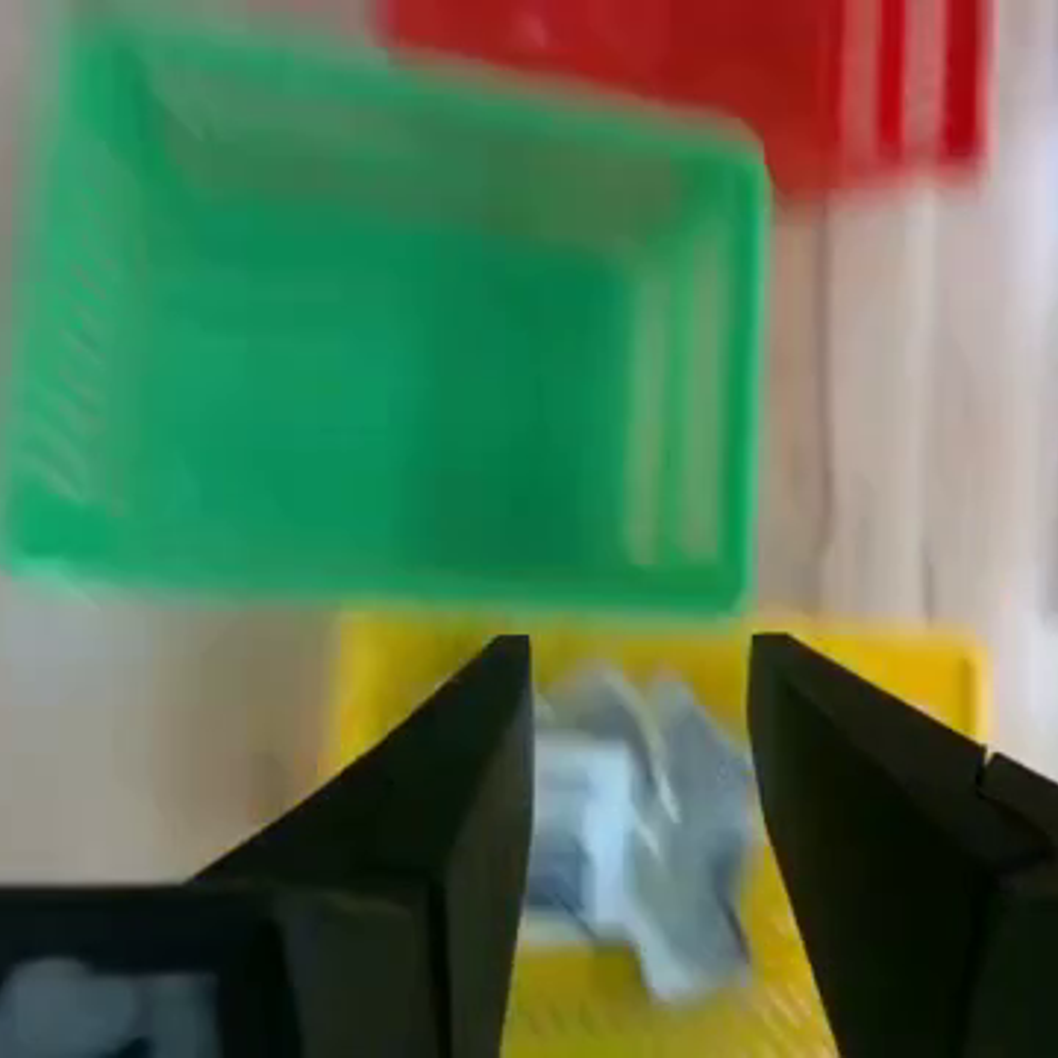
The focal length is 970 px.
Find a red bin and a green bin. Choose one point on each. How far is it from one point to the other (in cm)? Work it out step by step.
Red bin: pixel (847, 77), depth ~ 27.8 cm
Green bin: pixel (383, 336), depth ~ 25.0 cm
Gap in the image plane ~ 15.2 cm
Depth gap = 27.8 - 25.0 = 2.8 cm
Total distance = sqrt(gap in the image plane**2 + depth gap**2) = sqrt(15.2**2 + 2.8**2) = 15.5 cm
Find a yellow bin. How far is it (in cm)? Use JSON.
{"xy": [586, 1012], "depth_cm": 25.5}
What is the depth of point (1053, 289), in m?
0.312
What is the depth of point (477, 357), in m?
0.257
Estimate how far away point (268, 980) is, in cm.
3.6
